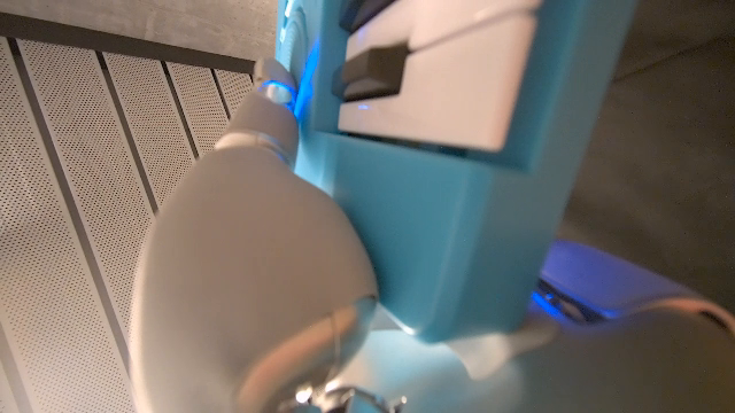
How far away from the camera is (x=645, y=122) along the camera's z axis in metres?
0.38

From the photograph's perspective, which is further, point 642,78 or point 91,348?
point 91,348

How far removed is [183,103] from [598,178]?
1.43 metres

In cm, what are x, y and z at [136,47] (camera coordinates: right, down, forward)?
(-93.6, -63.6, 102.4)

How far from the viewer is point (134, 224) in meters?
0.90

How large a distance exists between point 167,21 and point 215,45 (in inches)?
7.95

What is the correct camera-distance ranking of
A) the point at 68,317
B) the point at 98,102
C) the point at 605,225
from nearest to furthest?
the point at 605,225 < the point at 68,317 < the point at 98,102

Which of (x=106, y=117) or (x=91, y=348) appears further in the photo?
(x=106, y=117)

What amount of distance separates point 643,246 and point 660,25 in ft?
0.97

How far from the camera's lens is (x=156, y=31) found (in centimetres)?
105.2

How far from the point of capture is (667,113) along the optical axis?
0.37 metres

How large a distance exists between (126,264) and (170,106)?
615 mm

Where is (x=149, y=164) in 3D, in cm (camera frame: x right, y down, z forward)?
(-83.3, -19.1, 96.9)

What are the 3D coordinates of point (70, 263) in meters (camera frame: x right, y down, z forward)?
(-0.894, 0.122, 0.764)

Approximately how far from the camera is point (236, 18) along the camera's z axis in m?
1.16

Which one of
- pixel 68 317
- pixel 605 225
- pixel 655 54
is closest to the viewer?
pixel 655 54

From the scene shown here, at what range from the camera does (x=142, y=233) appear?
906mm

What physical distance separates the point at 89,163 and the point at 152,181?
0.545ft

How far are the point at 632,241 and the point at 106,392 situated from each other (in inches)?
52.45

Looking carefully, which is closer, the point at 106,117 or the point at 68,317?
the point at 68,317

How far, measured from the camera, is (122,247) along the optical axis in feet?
2.82

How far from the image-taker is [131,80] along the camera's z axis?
992 mm

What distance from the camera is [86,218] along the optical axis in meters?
0.82
